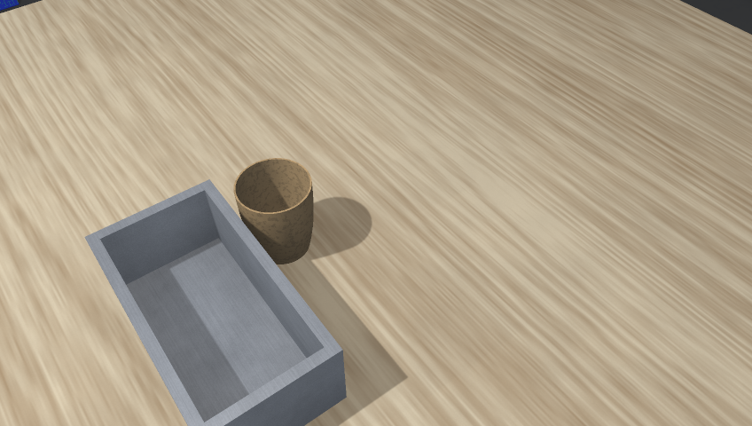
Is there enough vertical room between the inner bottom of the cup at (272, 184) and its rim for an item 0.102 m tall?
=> no
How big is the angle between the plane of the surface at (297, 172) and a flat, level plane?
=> 89 degrees
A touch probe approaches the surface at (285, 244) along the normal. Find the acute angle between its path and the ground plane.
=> 6 degrees
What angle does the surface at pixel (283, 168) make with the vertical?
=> 1 degree
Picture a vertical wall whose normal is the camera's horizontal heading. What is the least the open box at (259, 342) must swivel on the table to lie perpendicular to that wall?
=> 36 degrees
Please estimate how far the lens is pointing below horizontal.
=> 48 degrees
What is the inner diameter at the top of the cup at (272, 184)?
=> 0.047 m
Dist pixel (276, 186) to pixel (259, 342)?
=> 0.110 m
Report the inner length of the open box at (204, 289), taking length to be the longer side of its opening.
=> 0.140 m
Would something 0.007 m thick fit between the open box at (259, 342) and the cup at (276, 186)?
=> no
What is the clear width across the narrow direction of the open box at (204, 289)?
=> 0.068 m
